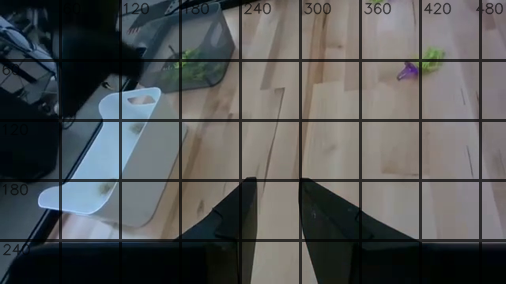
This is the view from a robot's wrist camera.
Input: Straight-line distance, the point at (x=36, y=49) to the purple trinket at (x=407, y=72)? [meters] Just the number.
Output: 3.698
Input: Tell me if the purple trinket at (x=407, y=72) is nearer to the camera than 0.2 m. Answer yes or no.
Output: no
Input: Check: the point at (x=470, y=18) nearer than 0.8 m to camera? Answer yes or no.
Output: yes
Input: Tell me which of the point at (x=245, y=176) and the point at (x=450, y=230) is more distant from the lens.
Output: point at (x=245, y=176)
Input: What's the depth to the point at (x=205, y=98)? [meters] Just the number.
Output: 0.457
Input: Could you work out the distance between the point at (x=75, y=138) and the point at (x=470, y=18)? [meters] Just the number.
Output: 2.758
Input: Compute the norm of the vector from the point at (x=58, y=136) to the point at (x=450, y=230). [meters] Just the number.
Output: 2.999
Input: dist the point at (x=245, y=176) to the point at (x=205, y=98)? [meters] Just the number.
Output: 0.190
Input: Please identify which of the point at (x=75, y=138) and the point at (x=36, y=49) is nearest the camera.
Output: point at (x=75, y=138)
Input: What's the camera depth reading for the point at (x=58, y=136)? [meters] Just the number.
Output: 2.414
